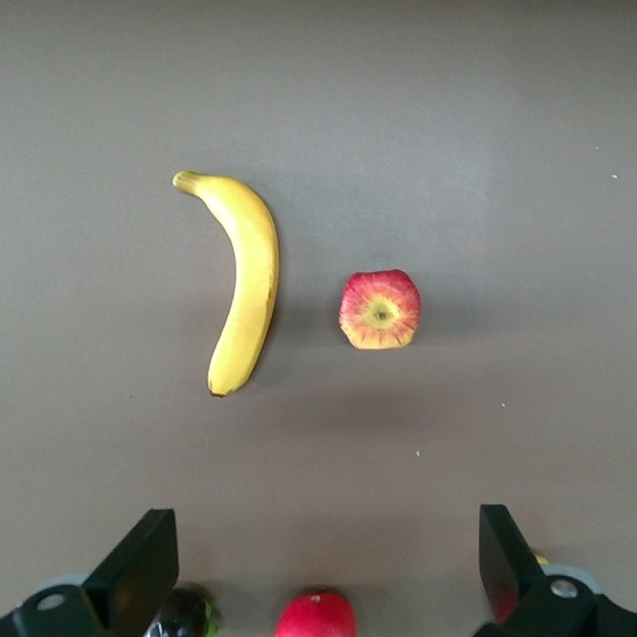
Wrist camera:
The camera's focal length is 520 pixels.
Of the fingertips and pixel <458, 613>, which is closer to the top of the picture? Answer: the fingertips
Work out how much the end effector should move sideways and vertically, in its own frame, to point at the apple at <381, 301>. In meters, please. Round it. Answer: 0.02 meters right, 0.06 meters up
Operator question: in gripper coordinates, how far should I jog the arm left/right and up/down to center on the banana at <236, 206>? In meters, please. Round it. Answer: 0.09 meters left, 0.13 meters up
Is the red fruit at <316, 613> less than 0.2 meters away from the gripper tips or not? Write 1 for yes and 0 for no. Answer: 0
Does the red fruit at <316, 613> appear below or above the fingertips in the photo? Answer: below
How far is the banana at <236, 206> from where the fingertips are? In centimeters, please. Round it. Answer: 30 centimeters
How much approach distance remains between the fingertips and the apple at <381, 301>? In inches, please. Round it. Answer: 9 inches
